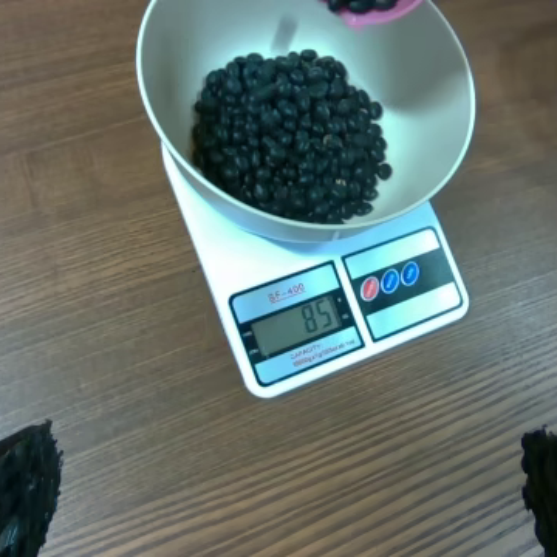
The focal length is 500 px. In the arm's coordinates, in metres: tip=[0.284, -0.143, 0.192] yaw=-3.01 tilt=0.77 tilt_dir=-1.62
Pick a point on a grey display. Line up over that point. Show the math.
Grey display: at (310, 319)
Going straight down, the gripper lands at: (240, 441)
Gap right in the image ≈ 0.036 m
Gap up in the image ≈ 0.069 m
Image right, in the arm's axes = (cos(yaw), sin(yaw)) = (cos(-3.01), sin(-3.01)) = (-0.991, -0.131)
Image up, in the arm's axes = (-sin(yaw), cos(yaw)) = (0.131, -0.991)
Move = gap right × image right + gap up × image up = 0.036 × (-0.991, -0.131) + 0.069 × (0.131, -0.991) = (-0.027, -0.073) m
Goal = tip + move = (0.284, -0.143) + (-0.027, -0.073) = (0.257, -0.216) m
Length of the move = √((-0.027)² + (-0.073)²) = 0.078 m
Lined up already (within 0.02 m)? 0.078 ≥ 0.02, so no
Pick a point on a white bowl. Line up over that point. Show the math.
White bowl: at (403, 56)
Going straight down, the gripper lands at: (240, 441)
Gap right in the image ≈ 0.082 m
Gap up in the image ≈ 0.218 m
Image right, in the arm's axes = (cos(yaw), sin(yaw)) = (cos(-3.01), sin(-3.01)) = (-0.991, -0.131)
Image up, in the arm's axes = (-sin(yaw), cos(yaw)) = (0.131, -0.991)
Move = gap right × image right + gap up × image up = 0.082 × (-0.991, -0.131) + 0.218 × (0.131, -0.991) = (-0.053, -0.227) m
Goal = tip + move = (0.284, -0.143) + (-0.053, -0.227) = (0.231, -0.370) m
Length of the move = √((-0.053)² + (-0.227)²) = 0.233 m
Lined up already (within 0.02 m)? 0.233 ≥ 0.02, so no
